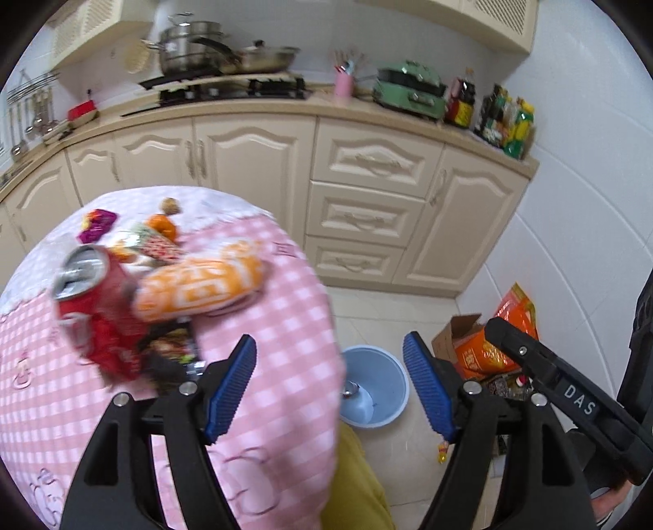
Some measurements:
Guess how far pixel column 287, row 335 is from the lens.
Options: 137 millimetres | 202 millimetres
202 millimetres
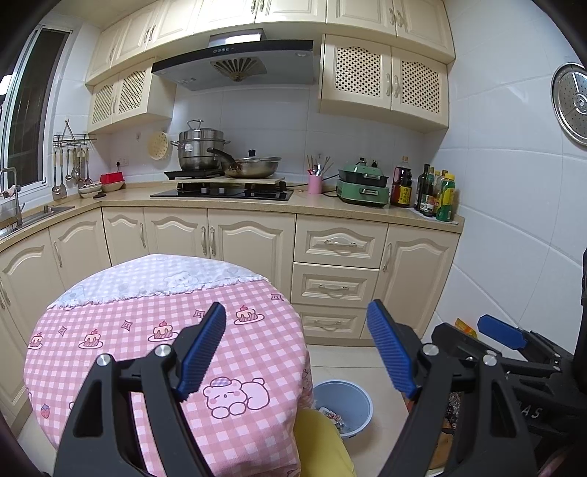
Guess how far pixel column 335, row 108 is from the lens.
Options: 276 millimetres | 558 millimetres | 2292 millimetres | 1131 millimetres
1131 millimetres
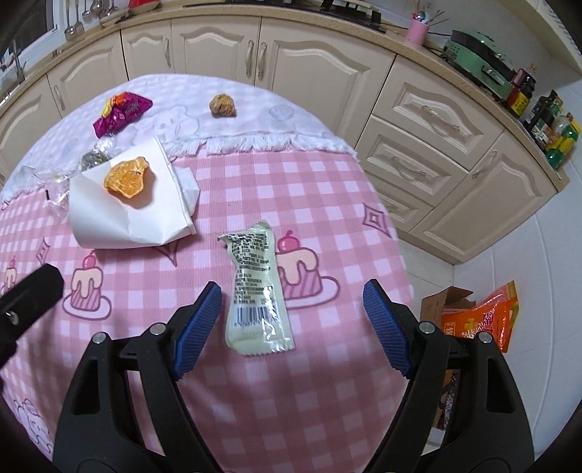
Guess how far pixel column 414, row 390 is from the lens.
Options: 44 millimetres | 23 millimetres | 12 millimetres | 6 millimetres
44 millimetres
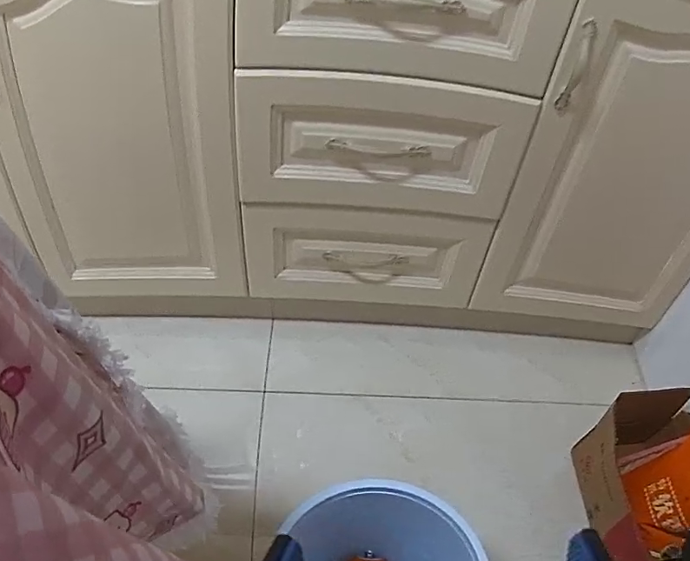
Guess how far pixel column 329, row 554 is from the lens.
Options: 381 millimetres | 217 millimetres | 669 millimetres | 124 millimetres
669 millimetres
